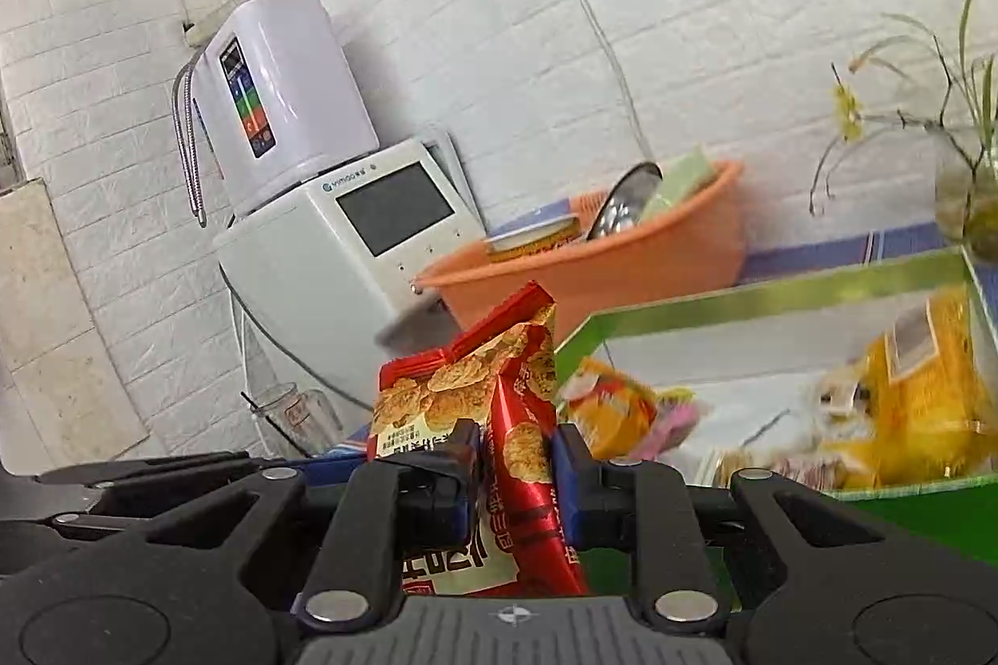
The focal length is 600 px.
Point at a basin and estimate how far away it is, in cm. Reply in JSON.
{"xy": [594, 265], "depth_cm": 46.8}
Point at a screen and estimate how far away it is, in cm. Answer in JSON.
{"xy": [371, 233], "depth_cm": 75.0}
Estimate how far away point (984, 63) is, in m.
0.403
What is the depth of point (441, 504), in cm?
9.1
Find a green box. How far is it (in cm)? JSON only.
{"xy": [993, 488], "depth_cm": 13.5}
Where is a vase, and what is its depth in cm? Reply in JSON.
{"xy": [993, 201], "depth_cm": 35.8}
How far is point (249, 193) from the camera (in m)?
0.859
